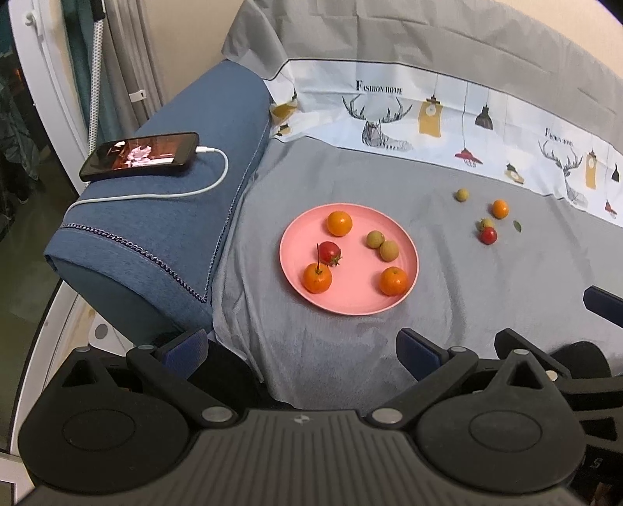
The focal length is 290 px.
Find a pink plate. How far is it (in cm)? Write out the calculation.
Location: (353, 294)
Edge pixels: (281, 242), (417, 276)
Span in the image = sqrt((417 - 281)^2 + (276 - 242)^2) = 140 px
True span: about 20.0 cm
Depth = focal length * true span / span in the image = 290 * 20.0 / 140 = 41.4 cm
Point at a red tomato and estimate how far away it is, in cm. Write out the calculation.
Location: (329, 252)
Edge pixels: (328, 241), (331, 265)
Span in the image = sqrt((331 - 328)^2 + (265 - 241)^2) = 24 px
True span: about 3.5 cm
Depth = focal length * true span / span in the image = 290 * 3.5 / 24 = 42.3 cm
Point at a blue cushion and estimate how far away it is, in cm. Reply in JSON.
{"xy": [156, 252], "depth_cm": 26.7}
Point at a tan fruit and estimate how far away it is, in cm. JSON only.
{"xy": [388, 250], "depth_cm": 41.4}
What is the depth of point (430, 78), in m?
0.585
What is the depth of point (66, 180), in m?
0.792
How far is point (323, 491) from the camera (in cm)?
3.8
